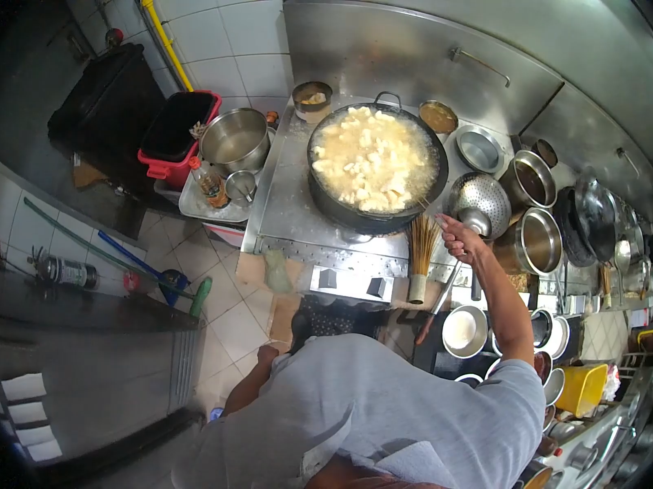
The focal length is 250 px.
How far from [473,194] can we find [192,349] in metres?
1.565

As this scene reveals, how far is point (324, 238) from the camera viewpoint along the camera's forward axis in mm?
837

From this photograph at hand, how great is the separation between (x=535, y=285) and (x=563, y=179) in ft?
1.948

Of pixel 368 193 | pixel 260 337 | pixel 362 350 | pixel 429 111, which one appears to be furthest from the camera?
pixel 260 337

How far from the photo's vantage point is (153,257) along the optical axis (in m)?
1.408

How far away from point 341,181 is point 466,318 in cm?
58.4

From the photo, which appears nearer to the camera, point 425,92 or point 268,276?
point 268,276

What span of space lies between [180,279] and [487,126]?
1999 mm

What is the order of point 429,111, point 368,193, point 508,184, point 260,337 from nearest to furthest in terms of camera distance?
point 368,193
point 508,184
point 429,111
point 260,337

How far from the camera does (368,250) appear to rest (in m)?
0.830

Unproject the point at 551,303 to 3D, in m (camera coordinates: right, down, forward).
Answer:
(0.939, 0.268, 0.710)

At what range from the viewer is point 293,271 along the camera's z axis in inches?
30.11

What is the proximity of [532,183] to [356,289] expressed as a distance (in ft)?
2.687

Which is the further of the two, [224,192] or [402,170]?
[224,192]

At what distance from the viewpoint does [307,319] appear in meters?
1.411

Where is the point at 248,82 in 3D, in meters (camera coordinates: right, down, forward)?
(-0.411, -0.833, 1.056)

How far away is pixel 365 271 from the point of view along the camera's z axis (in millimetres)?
808

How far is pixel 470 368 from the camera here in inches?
26.97

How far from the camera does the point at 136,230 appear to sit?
1.412 metres

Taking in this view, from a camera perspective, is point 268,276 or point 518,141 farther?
point 518,141

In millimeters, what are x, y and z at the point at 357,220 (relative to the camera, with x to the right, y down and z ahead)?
(106, -82, 851)

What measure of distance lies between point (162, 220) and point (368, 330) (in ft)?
5.212

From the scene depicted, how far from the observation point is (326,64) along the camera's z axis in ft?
3.083
